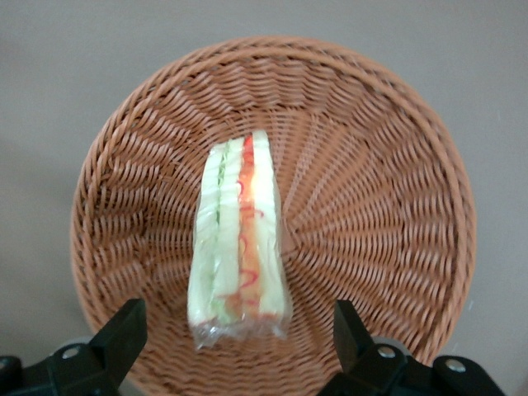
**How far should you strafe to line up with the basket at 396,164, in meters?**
The arm's lateral step to align the jaws with the basket at 396,164 is 0.118m to the right.

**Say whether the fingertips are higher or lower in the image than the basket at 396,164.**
In the image, the fingertips appear lower than the basket at 396,164.

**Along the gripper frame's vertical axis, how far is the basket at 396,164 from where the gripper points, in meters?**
In the gripper's frame, the vertical correction needed to align with the basket at 396,164 is 0.066m up.

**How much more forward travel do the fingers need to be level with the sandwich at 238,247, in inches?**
Ignoring sideways offset, the sandwich at 238,247 is ahead of the fingertips along the gripper's pointing direction by 0.6in.

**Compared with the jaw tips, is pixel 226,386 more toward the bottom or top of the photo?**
Pixel 226,386 is closer to the bottom edge than the jaw tips.

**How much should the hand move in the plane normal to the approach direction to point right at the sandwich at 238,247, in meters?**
Aligning the claw with the sandwich at 238,247 in the gripper frame takes 0.003m to the left and 0.026m up.

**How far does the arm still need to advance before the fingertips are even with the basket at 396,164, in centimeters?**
To be level with the basket at 396,164, the gripper must still advance 10.7cm.

